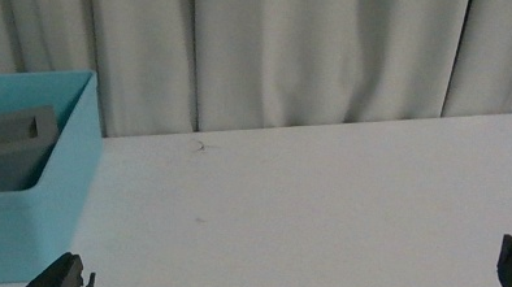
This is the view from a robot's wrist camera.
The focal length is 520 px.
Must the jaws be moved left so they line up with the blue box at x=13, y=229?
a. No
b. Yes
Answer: b
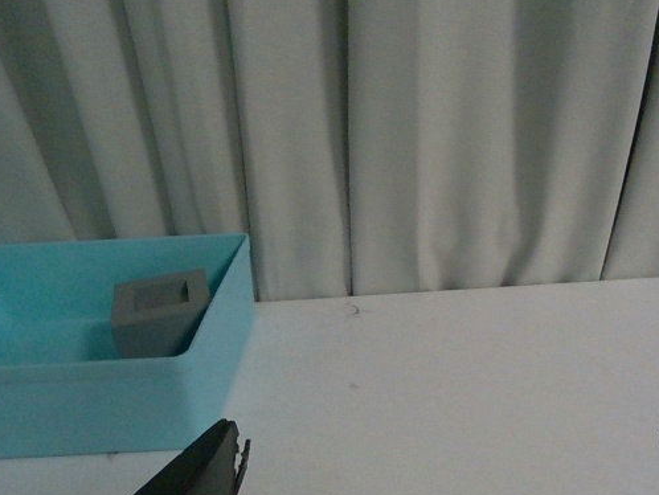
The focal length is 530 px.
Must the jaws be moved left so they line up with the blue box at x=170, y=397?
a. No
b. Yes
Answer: b
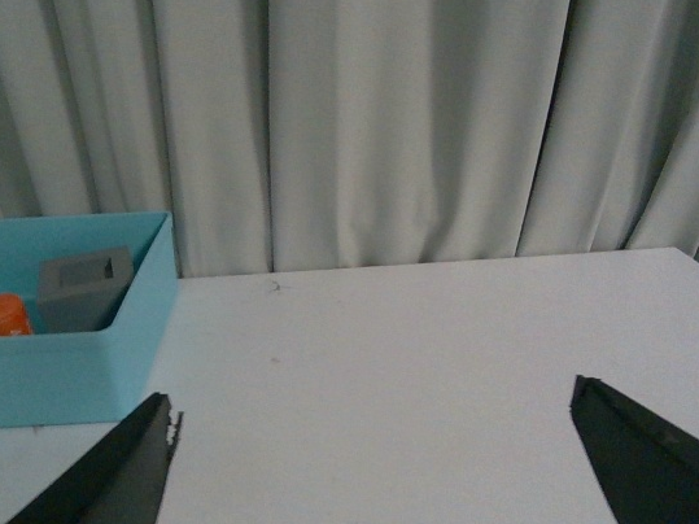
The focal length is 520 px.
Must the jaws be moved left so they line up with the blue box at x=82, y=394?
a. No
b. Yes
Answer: b
